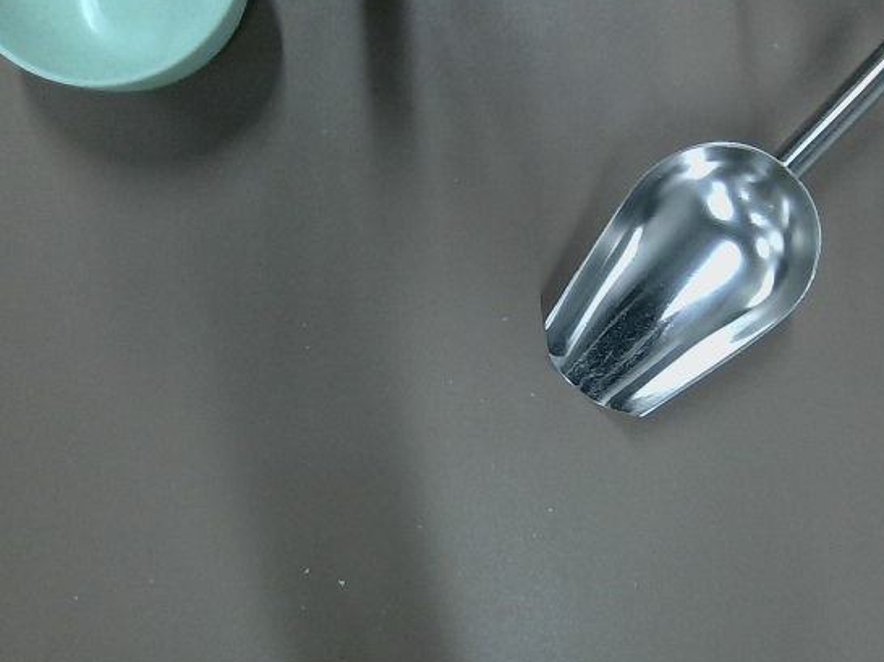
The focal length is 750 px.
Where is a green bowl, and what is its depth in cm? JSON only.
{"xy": [114, 7], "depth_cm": 37.8}
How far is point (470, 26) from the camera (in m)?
0.387
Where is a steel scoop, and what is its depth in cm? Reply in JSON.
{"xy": [688, 274], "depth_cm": 37.3}
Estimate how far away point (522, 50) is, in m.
0.388
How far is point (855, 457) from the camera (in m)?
0.400
